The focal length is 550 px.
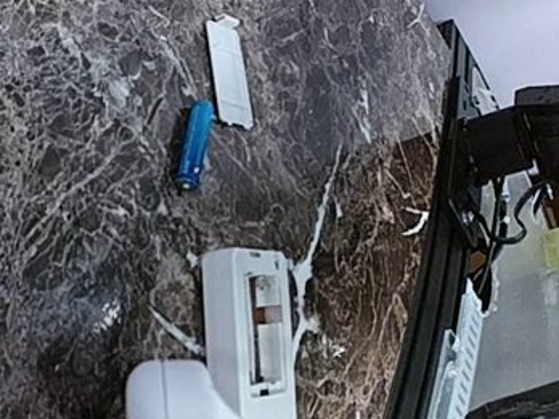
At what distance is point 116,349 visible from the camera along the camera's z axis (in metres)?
0.189

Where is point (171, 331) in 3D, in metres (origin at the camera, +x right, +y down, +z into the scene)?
(-0.042, 0.048, 0.211)

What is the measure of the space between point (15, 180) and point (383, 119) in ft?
0.959

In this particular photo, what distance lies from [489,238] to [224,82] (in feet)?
1.167

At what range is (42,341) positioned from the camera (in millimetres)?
167

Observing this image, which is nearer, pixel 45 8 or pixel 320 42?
pixel 45 8

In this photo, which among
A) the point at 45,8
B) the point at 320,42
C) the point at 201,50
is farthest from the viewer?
the point at 320,42

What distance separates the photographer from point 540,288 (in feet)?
2.299

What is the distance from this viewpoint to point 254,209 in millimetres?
267

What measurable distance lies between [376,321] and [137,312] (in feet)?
0.591

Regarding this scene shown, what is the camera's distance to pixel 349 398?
297 millimetres

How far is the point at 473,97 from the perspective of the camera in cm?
58.5

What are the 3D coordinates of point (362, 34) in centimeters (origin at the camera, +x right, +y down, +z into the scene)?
(6.7, -13.6, 41.6)

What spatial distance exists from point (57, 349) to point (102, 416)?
3.0 centimetres

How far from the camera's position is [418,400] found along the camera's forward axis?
36.4 cm

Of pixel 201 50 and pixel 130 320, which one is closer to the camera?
pixel 130 320

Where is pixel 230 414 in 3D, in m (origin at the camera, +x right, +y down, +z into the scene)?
(-0.007, 0.033, 0.084)

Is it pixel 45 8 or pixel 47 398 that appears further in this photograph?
pixel 45 8

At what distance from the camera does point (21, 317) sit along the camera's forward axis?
16.3cm

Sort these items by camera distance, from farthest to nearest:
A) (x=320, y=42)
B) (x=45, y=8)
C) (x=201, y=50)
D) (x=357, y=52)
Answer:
1. (x=357, y=52)
2. (x=320, y=42)
3. (x=201, y=50)
4. (x=45, y=8)

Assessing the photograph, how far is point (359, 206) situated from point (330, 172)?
3.4cm

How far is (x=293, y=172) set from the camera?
0.977 feet

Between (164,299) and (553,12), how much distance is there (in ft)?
2.083
